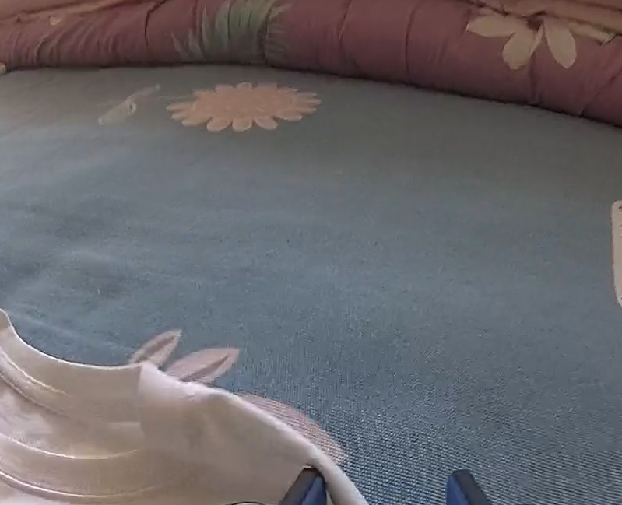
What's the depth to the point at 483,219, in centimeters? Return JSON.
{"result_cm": 34.8}
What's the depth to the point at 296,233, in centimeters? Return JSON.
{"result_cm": 33.9}
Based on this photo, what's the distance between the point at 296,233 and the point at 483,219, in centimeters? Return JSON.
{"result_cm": 11.4}
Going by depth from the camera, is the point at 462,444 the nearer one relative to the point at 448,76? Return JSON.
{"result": true}
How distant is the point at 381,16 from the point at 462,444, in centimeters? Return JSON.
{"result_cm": 52.4}
